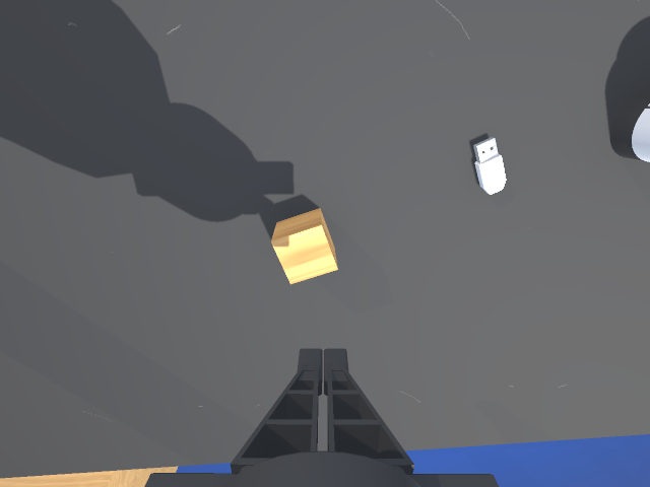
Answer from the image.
[INFO] less depth (point (618, 175) vs point (161, 71)): point (161, 71)
[INFO] estimated depth of the plug at (490, 166): 193 mm
[INFO] the block at (305, 247) camera distance: 187 mm
